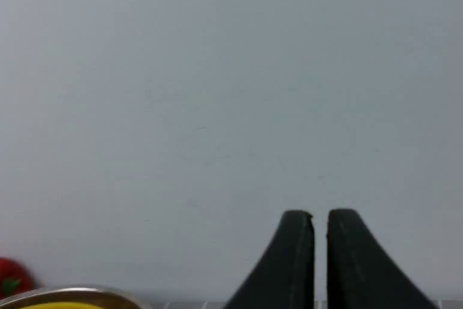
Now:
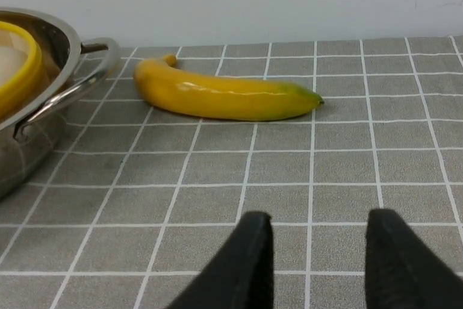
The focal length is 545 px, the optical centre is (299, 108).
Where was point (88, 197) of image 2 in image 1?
out of view
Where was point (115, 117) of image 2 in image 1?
out of view
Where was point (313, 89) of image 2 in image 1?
out of view
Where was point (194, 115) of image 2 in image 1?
out of view
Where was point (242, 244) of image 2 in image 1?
on the gripper
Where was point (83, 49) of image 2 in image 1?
out of view
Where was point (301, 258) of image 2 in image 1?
out of view
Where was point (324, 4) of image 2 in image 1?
hidden
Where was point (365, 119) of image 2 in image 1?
out of view
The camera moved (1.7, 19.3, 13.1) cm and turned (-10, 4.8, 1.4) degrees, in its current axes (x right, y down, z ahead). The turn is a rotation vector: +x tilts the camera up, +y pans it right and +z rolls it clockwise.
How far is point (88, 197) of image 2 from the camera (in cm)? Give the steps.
In image 1: out of view, so can't triangulate
Estimated depth ~ 39.3 cm
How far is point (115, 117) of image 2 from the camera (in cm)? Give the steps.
In image 1: out of view, so can't triangulate
Estimated depth ~ 47.9 cm
